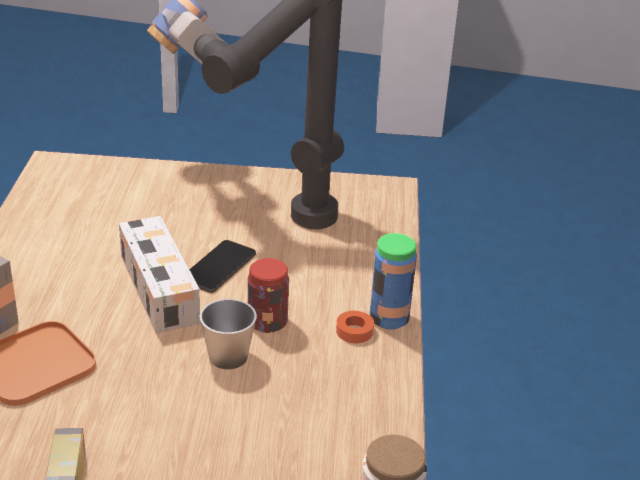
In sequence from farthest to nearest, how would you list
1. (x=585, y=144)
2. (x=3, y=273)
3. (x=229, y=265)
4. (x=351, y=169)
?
(x=585, y=144), (x=351, y=169), (x=229, y=265), (x=3, y=273)

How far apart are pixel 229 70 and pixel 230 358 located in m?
0.470

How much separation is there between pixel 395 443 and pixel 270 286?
1.215 feet

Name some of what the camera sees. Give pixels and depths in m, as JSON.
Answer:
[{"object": "box", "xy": [159, 274], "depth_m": 1.656}]

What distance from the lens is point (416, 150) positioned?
13.126 feet

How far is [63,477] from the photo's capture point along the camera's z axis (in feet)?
4.346

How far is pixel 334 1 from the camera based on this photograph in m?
1.687

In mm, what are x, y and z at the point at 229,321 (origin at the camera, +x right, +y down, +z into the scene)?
(-139, 125, 1609)

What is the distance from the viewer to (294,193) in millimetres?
2015

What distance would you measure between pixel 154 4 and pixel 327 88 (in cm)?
327.8

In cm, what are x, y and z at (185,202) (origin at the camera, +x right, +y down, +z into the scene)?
(-25.3, -7.1, 197.0)

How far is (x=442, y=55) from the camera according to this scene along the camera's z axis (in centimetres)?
390.3

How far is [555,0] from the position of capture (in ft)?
14.490

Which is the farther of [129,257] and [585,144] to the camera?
[585,144]

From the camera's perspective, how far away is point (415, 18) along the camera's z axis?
3.830 meters

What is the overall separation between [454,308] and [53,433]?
1.896 metres

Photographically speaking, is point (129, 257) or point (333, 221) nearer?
point (129, 257)

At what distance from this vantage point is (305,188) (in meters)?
1.890
